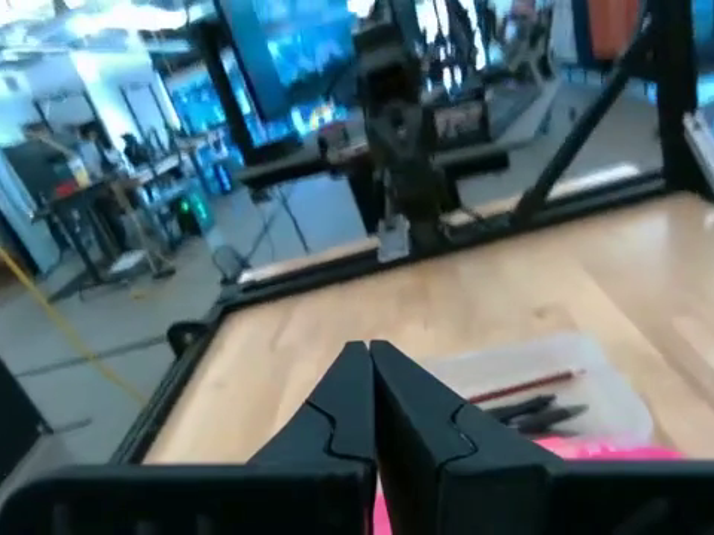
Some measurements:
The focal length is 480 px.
**Question:** From this vantage point, how far off is the spot at <701, 410> in cm? Digits only.
**Answer:** 38

**Question:** What's the distance from my viewpoint to the spot at <73, 357> in cm? Digits only.
**Answer:** 313

**Question:** the spot at <362, 290> vs the spot at <307, 375>, which is further away
**Answer:** spot at <362, 290>

**Question:** Which sits closer to the camera, the spot at <256, 70> or the spot at <679, 263>, in this frame?
**Answer:** spot at <679, 263>

**Question:** How much distance separates the camera from the spot at <565, 226> in cm? Digits only.
**Answer:** 73

**Question:** How far does the spot at <307, 375> sit from the spot at <565, 226> in cm? Digits only.
**Answer:** 44

